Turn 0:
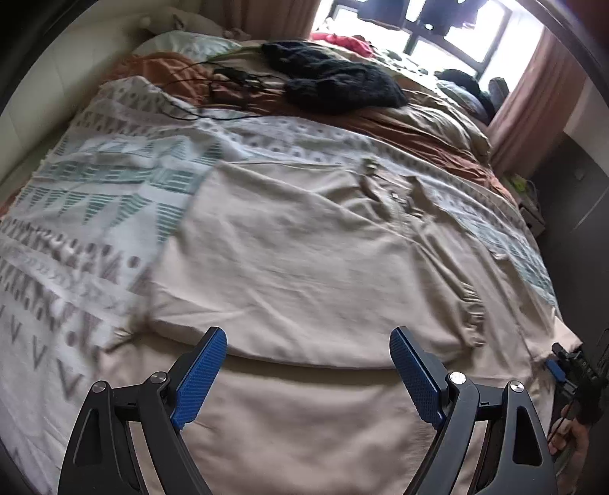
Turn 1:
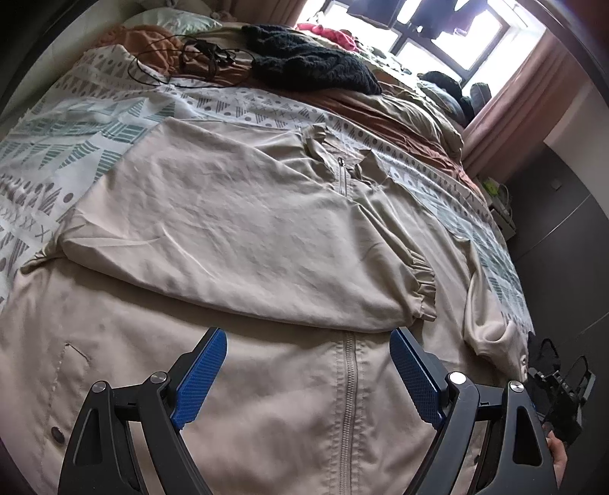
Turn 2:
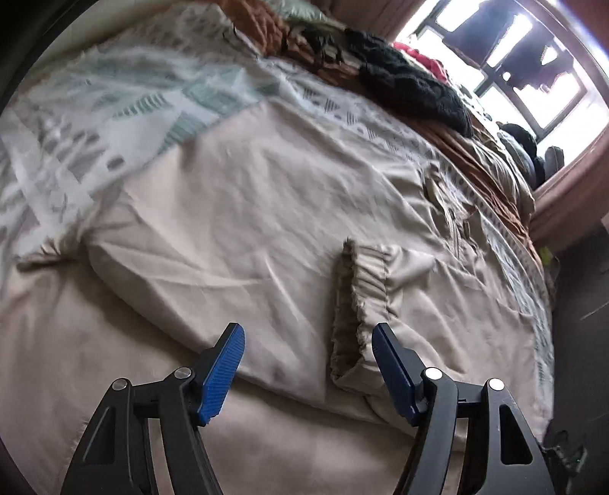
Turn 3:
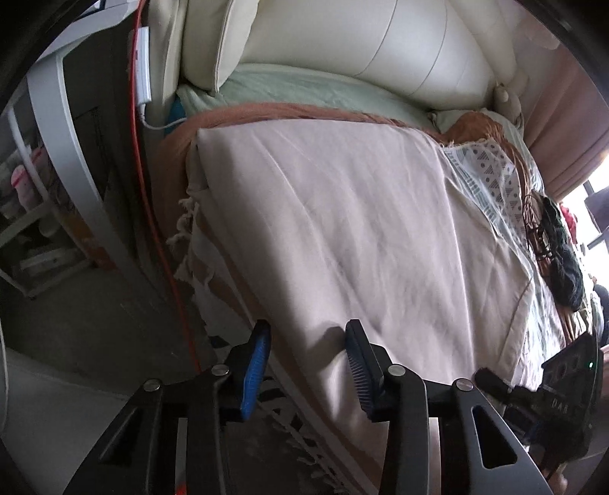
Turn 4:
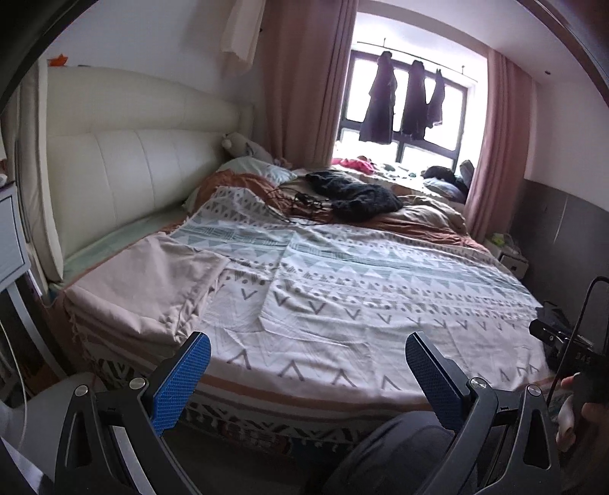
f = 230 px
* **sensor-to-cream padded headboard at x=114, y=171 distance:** 53.5 cm
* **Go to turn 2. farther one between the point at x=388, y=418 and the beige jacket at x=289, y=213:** the beige jacket at x=289, y=213
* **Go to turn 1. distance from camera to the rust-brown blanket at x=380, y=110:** 62.3 cm
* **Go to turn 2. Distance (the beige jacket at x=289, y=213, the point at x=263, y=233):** 3.0 cm
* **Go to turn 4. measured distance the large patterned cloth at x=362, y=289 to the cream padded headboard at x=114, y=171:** 86.5 cm
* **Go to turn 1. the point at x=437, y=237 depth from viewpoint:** 40.5 cm
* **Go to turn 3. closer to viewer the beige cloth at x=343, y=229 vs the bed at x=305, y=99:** the beige cloth
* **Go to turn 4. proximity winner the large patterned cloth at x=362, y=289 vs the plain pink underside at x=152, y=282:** the plain pink underside
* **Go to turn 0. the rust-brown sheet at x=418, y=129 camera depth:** 61.8 cm
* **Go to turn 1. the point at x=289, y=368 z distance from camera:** 17.6 cm
